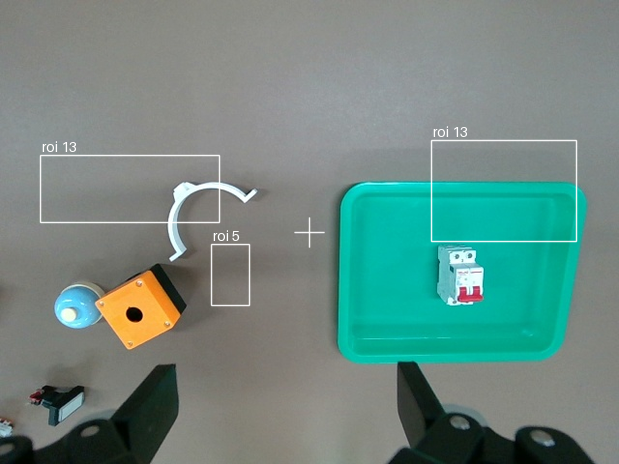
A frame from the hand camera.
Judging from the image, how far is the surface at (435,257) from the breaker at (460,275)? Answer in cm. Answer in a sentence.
The straight-line distance between the surface at (435,257) and the breaker at (460,275) is 6.6 cm.
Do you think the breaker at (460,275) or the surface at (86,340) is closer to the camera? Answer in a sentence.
Measured from the camera, the closer of the breaker at (460,275) and the surface at (86,340) is the breaker at (460,275).
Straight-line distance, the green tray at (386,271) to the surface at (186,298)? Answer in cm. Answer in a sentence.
Between the green tray at (386,271) and the surface at (186,298), the distance is 29.2 cm.
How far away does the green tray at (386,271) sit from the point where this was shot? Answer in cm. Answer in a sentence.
The green tray at (386,271) has a depth from the camera of 53.9 cm.
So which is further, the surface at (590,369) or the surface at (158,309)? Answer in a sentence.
When the surface at (590,369) and the surface at (158,309) are compared by camera distance, the farther is the surface at (590,369).
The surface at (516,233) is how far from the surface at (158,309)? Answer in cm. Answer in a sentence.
From the surface at (158,309) to the surface at (516,233) it is 50.1 cm.
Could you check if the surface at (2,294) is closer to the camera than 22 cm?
nope
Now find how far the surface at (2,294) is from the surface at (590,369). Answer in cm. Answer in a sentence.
The distance from the surface at (590,369) to the surface at (2,294) is 89.4 cm.
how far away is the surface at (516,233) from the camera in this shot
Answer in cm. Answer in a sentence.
From the lens, the surface at (516,233) is about 52.9 cm away.
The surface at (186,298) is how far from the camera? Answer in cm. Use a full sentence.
The camera's distance to the surface at (186,298) comes out to 54.1 cm.
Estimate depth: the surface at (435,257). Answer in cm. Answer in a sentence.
The photo places the surface at (435,257) at a depth of 53.5 cm.
